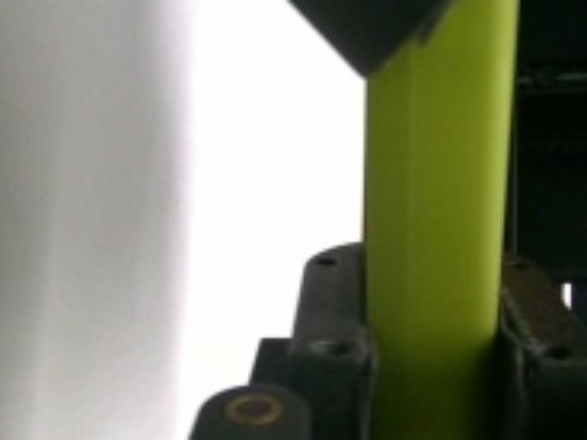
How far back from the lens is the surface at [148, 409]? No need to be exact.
About 19 centimeters
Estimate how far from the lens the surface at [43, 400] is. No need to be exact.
About 15 centimeters
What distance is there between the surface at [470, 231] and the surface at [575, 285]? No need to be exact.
About 165 centimeters
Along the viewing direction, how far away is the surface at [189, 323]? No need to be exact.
About 22 centimeters
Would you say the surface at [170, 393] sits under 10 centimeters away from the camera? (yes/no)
No
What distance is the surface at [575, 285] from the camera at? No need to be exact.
About 159 centimeters
